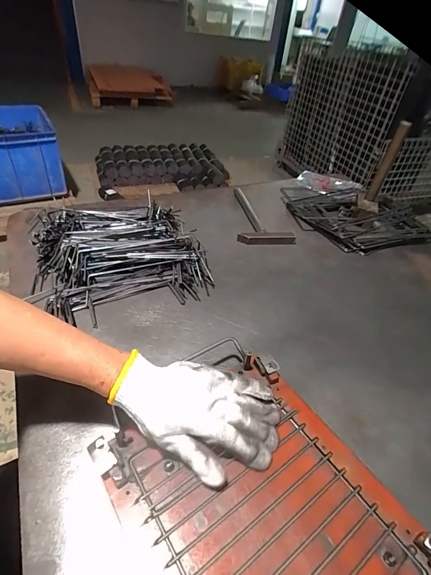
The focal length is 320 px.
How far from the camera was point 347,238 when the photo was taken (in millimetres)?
694

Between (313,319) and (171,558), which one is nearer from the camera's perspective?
(171,558)

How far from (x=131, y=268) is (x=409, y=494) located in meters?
0.489

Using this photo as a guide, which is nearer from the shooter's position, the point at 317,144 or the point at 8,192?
the point at 8,192

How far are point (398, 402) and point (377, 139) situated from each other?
1622mm

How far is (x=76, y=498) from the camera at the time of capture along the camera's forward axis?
13.14 inches

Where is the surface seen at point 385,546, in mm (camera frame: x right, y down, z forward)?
(161, 245, 306)

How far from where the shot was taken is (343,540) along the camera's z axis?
0.307 m

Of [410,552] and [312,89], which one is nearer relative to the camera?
[410,552]

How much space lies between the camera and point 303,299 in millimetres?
576

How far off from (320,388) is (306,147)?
2161 mm

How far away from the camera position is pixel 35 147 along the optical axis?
172.4 centimetres

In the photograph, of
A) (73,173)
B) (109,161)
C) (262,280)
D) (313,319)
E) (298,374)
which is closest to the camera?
(298,374)

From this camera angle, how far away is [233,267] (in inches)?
24.93

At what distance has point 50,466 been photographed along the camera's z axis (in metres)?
0.355

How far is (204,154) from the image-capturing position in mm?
2200

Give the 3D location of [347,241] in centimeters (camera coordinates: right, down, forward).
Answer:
(28.3, -9.9, 69.5)

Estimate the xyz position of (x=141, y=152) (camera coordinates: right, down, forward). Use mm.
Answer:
(-522, -954, 2279)

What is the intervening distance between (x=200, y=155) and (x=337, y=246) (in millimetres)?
1758

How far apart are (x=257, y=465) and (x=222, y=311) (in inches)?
9.72

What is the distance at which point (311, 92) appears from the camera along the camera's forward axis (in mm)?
1922

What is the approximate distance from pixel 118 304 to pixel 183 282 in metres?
0.115

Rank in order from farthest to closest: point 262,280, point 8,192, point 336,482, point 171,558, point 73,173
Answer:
point 73,173, point 8,192, point 262,280, point 336,482, point 171,558
